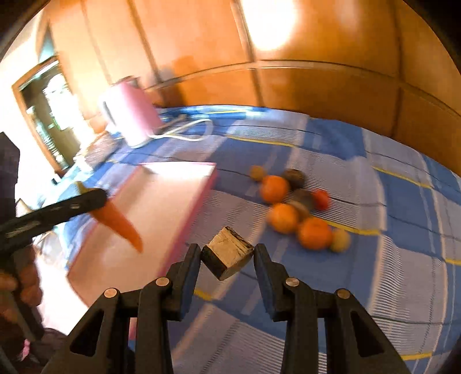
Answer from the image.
Question: Planning a pinch grasp on the cut wedge: how wide is it?
Answer: 3.1 cm

Question: For the log: distance between the cut wedge at x=228, y=256 and the blue cloth at x=374, y=178?
Answer: 27.1 cm

Question: Work out whether the blue cloth or the cut wedge is the more distant one.
Answer: the blue cloth

